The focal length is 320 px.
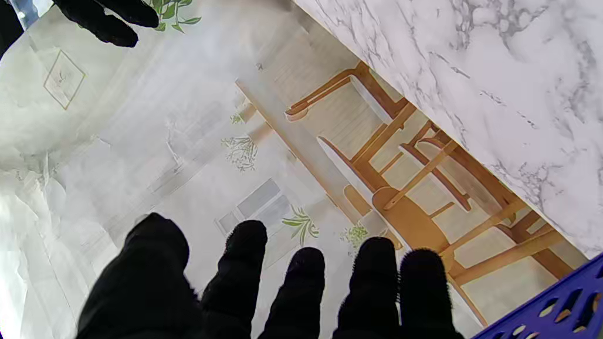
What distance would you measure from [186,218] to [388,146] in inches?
17.08

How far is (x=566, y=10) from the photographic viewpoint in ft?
0.629

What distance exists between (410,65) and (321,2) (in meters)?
0.190

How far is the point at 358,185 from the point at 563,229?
1.030 ft

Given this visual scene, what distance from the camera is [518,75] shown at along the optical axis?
0.853 ft

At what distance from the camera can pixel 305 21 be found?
0.680 metres

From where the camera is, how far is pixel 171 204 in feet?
2.226

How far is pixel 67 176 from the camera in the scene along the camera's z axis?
0.762m

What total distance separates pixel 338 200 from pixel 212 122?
32.7 centimetres

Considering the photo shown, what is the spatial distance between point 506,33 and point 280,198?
471 millimetres

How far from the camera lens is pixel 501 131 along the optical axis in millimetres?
335

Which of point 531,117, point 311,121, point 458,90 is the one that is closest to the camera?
point 531,117

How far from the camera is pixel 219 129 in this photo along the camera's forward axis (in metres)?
0.701

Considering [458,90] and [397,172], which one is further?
[397,172]

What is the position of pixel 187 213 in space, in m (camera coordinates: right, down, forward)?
(-0.246, 0.094, 0.666)

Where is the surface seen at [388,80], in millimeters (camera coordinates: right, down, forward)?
(125, -130, 496)

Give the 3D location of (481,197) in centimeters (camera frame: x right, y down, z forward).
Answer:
(28.1, 4.5, 52.9)

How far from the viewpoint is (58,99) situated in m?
0.807

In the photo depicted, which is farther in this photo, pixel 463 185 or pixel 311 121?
pixel 311 121

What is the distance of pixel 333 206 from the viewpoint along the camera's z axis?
621 mm

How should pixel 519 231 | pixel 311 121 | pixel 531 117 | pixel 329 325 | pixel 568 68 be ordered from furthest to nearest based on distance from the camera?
pixel 311 121 → pixel 329 325 → pixel 519 231 → pixel 531 117 → pixel 568 68

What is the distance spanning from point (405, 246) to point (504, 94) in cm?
34.6
